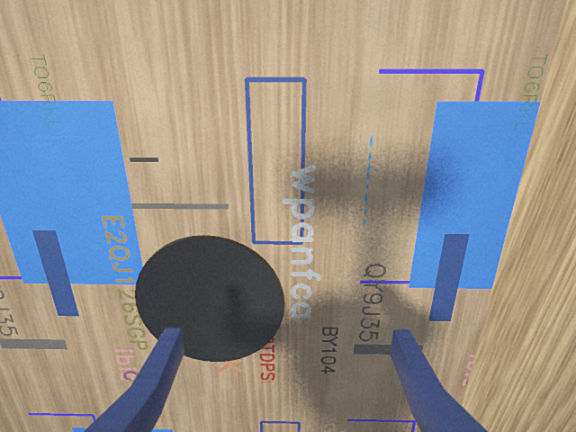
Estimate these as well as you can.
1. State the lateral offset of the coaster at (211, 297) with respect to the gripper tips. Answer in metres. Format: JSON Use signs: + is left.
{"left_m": 0.047}
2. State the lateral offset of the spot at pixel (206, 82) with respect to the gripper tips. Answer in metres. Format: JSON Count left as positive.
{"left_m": 0.039}
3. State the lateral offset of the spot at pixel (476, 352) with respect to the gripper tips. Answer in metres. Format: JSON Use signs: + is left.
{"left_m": -0.123}
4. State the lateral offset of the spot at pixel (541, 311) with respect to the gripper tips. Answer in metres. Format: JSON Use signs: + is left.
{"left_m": -0.156}
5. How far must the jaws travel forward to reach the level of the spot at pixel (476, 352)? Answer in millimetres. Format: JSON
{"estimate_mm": 78}
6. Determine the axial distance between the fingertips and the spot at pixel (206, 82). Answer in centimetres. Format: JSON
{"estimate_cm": 7.6}
